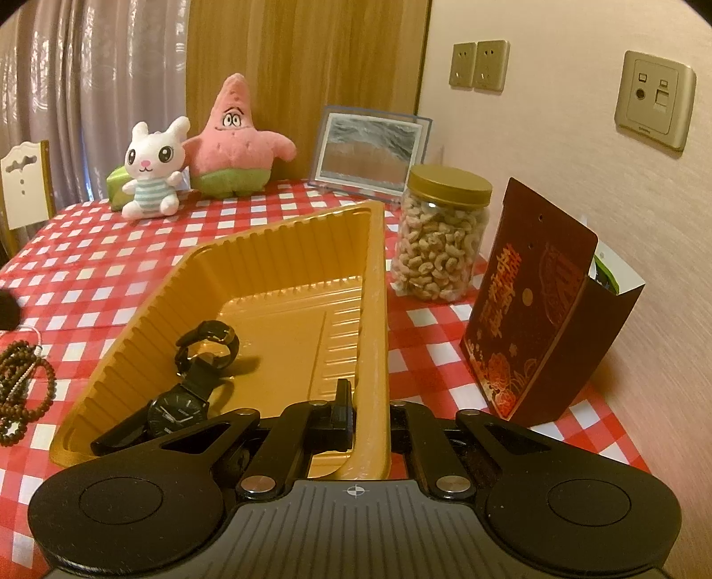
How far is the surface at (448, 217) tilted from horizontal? 87 deg
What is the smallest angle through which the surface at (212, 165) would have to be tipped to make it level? 88 deg
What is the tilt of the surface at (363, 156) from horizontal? 77 deg
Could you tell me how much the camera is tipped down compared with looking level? 35 deg
